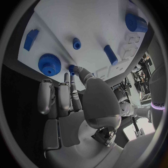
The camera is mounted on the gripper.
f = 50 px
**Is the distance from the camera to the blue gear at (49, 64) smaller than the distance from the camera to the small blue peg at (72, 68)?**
yes

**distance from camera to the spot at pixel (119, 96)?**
125.8cm

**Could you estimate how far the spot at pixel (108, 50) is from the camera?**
8.2cm

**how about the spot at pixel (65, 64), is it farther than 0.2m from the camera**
no

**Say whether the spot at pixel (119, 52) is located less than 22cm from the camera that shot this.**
yes

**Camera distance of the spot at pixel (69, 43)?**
6.9cm

